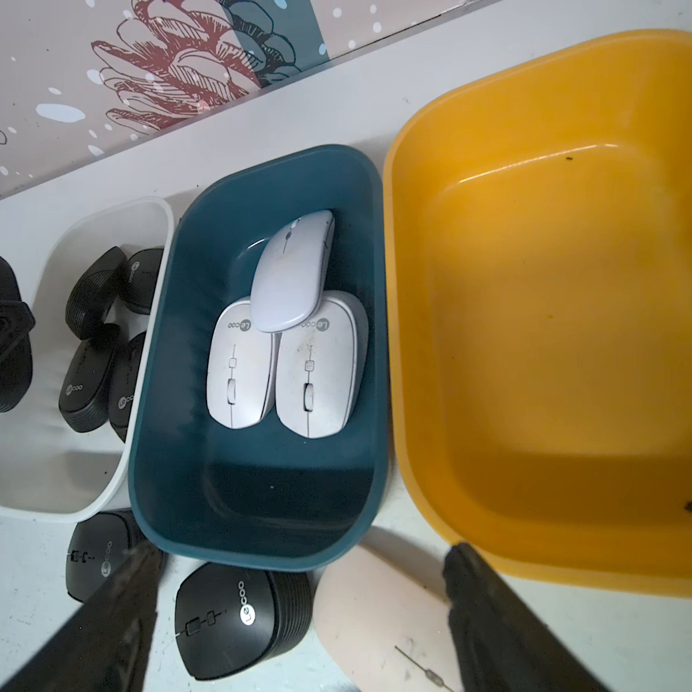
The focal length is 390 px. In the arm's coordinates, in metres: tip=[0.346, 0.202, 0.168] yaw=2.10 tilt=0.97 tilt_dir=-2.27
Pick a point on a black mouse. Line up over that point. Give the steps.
Black mouse: at (231, 622)
Going straight down, the gripper lands at: (422, 546)
Gap right in the picture: about -0.106 m
Gap up in the picture: about -0.039 m
Picture right, in the arm's axes = (cos(yaw), sin(yaw)) = (cos(2.10), sin(2.10)) = (-0.505, 0.863)
Picture up, in the arm's axes = (-sin(yaw), cos(yaw)) = (-0.863, -0.505)
Move = gap right * picture right + gap up * picture up = -0.106 * (-0.505, 0.863) + (-0.039) * (-0.863, -0.505) = (0.087, -0.072) m
Goal = tip + move = (0.346, 0.202) + (0.087, -0.072) = (0.433, 0.130) m
Length of the move = sqrt(0.087^2 + (-0.072)^2) = 0.113 m
Lined up to begin with (within 0.02 m)? 0.113 >= 0.02, so no
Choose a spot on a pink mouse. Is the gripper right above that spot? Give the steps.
Pink mouse: at (387, 622)
Going straight down, the gripper lands at: (422, 546)
Gap right in the picture: about -0.016 m
Gap up in the picture: about -0.032 m
Picture right, in the arm's axes = (cos(yaw), sin(yaw)) = (cos(2.10), sin(2.10)) = (-0.505, 0.863)
Picture up, in the arm's axes = (-sin(yaw), cos(yaw)) = (-0.863, -0.505)
Move = gap right * picture right + gap up * picture up = -0.016 * (-0.505, 0.863) + (-0.032) * (-0.863, -0.505) = (0.036, 0.002) m
Goal = tip + move = (0.346, 0.202) + (0.036, 0.002) = (0.382, 0.204) m
Length of the move = sqrt(0.036^2 + 0.002^2) = 0.036 m
Lined up (within 0.02 m)? 0.036 >= 0.02, so no
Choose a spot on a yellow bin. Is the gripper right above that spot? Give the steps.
Yellow bin: at (590, 336)
Going straight down, the gripper lands at: (422, 546)
Gap right in the picture: about 0.106 m
Gap up in the picture: about 0.102 m
Picture right, in the arm's axes = (cos(yaw), sin(yaw)) = (cos(2.10), sin(2.10)) = (-0.505, 0.863)
Picture up, in the arm's axes = (-sin(yaw), cos(yaw)) = (-0.863, -0.505)
Move = gap right * picture right + gap up * picture up = 0.106 * (-0.505, 0.863) + 0.102 * (-0.863, -0.505) = (-0.142, 0.040) m
Goal = tip + move = (0.346, 0.202) + (-0.142, 0.040) = (0.204, 0.242) m
Length of the move = sqrt((-0.142)^2 + 0.040^2) = 0.148 m
Lined up (within 0.02 m)? 0.148 >= 0.02, so no
